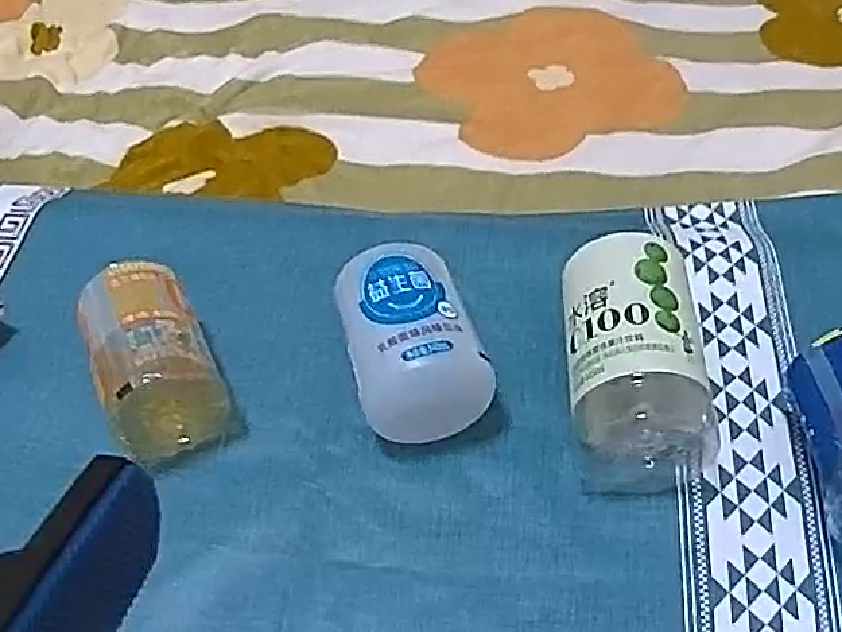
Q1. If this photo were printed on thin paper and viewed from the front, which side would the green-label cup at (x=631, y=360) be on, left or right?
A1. right

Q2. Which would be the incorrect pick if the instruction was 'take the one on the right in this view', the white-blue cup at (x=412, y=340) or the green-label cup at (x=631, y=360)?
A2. the white-blue cup

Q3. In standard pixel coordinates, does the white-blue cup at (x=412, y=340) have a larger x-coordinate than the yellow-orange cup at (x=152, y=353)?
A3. yes

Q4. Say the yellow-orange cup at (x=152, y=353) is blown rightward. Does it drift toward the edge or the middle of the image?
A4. the middle

